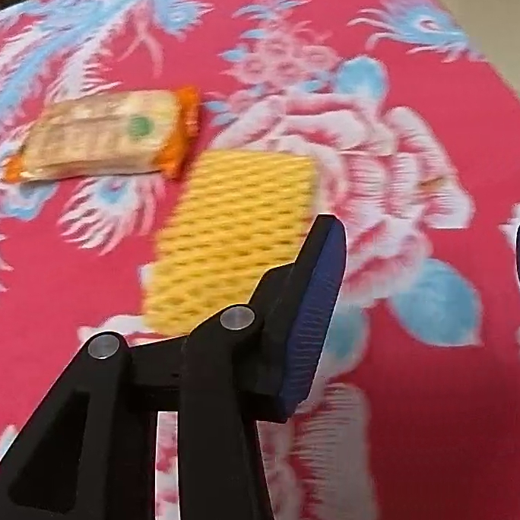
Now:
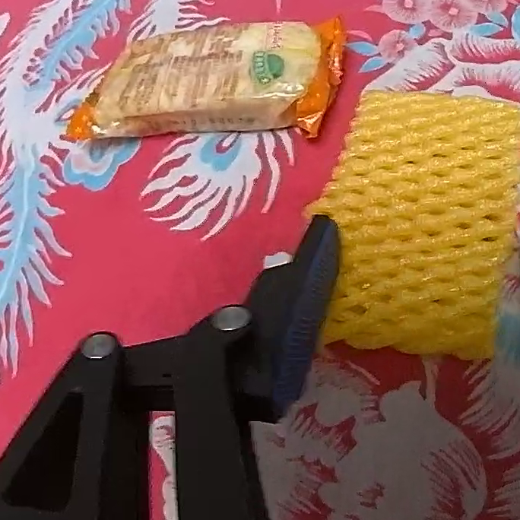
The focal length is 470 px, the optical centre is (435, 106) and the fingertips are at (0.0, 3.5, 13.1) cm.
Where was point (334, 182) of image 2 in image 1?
[176, 216]
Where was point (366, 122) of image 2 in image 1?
[200, 174]
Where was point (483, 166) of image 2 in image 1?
[279, 205]
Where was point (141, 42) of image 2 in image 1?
[55, 105]
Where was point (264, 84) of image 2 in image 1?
[138, 140]
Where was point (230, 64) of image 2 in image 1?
[115, 124]
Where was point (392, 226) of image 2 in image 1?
[213, 248]
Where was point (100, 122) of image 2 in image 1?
[28, 168]
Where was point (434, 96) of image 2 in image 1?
[252, 152]
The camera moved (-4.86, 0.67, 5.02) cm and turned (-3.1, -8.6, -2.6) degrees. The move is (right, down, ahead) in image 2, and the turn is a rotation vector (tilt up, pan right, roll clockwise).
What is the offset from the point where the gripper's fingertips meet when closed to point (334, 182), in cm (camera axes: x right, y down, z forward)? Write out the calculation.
Match in image 1: (176, 216)
Lens distortion: too large to triangulate
Depth by eye ≈ 13.8 cm
Right of the camera = (x − centre x) × depth ÷ focal length = (334 − 435) × 13.8 ÷ 470 = -3.0 cm
Down from the camera = (y − centre y) × depth ÷ focal length = (182 − 106) × 13.8 ÷ 470 = 2.2 cm
Offset = (right, down, depth) − fingertips = (-3.0, 2.2, 13.8) − (0.0, 3.5, 13.1) = (-3.0, -1.3, 0.7) cm
Between the fingers? maybe
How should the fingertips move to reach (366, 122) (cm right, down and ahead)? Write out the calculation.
Match in image 1: (200, 174)
Lens distortion: too large to triangulate
Depth by eye ≈ 15.2 cm
Right of the camera = (x − centre x) × depth ÷ focal length = (366 − 435) × 15.2 ÷ 470 = -2.2 cm
Down from the camera = (y − centre y) × depth ÷ focal length = (122 − 106) × 15.2 ÷ 470 = 0.5 cm
Offset = (right, down, depth) − fingertips = (-2.2, 0.5, 15.2) − (0.0, 3.5, 13.1) = (-2.2, -3.0, 2.1) cm
Between the fingers? no
